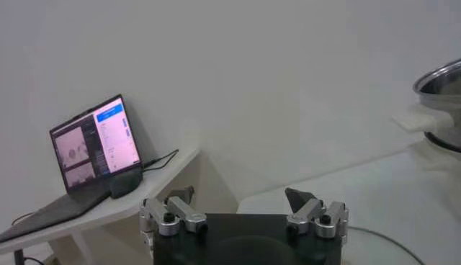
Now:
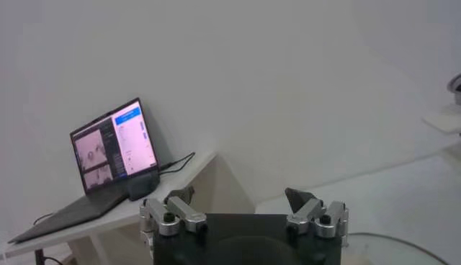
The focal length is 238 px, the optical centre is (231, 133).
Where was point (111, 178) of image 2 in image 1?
[93, 176]
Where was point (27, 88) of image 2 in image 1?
[1, 83]
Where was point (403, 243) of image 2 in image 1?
[373, 234]
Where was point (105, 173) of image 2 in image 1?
[87, 171]
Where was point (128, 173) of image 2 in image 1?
[111, 170]
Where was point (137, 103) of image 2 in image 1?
[119, 100]
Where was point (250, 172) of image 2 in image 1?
[233, 168]
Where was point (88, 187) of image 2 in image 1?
[70, 185]
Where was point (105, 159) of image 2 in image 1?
[87, 157]
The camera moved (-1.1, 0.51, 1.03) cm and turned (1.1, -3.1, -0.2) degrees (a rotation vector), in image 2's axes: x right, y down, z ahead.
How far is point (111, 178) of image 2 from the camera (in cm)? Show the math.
Same point in image 1: (93, 176)
Lens distortion: small
Without the rotation = (93, 176) rotated by (-1.1, 3.1, 0.2) degrees = (109, 179)
Parallax in x = 109 − 111 = -2 px, too small to triangulate
Depth by eye ≈ 82.2 cm
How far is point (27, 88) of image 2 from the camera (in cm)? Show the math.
Same point in image 1: (1, 83)
Lens distortion: small
Without the rotation = (1, 83) rotated by (-1.1, 3.1, 0.2) degrees = (26, 89)
Parallax in x = 26 − 27 = -1 px, too small to triangulate
Depth by eye ≈ 90.7 cm
